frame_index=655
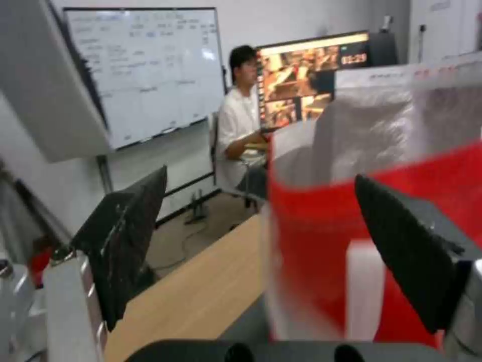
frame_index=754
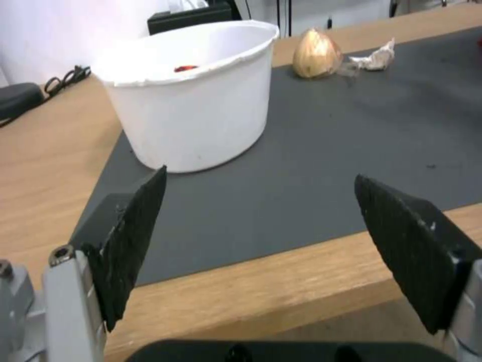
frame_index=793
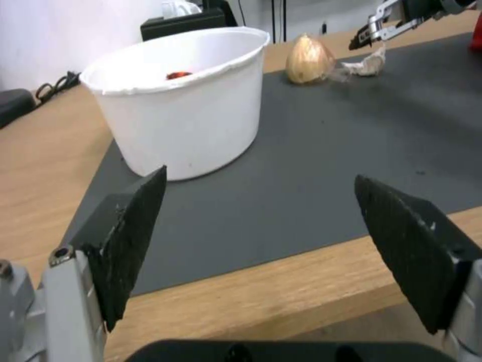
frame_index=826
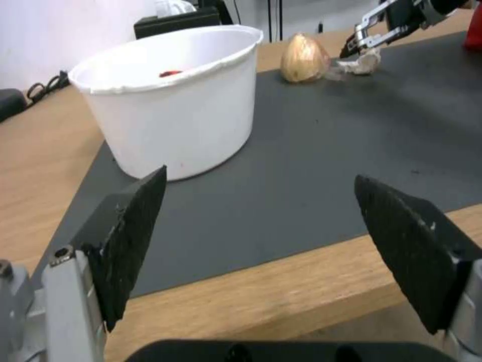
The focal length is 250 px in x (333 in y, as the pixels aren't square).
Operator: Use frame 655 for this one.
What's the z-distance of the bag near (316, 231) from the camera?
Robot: Depth: 0.20 m.
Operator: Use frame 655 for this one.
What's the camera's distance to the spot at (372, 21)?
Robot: Looks like 5.17 m.
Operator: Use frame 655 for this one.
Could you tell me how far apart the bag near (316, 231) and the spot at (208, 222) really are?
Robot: 2.87 m or so.
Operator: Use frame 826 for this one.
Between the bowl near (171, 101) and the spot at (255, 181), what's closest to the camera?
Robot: It's the bowl near (171, 101).
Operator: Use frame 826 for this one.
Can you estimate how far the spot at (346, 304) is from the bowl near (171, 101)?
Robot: They're about 0.18 m apart.
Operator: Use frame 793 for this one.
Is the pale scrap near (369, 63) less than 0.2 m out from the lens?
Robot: no
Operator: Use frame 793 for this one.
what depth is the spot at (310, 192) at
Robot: Depth: 0.24 m.
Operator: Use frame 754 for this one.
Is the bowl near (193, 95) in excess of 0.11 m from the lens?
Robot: yes
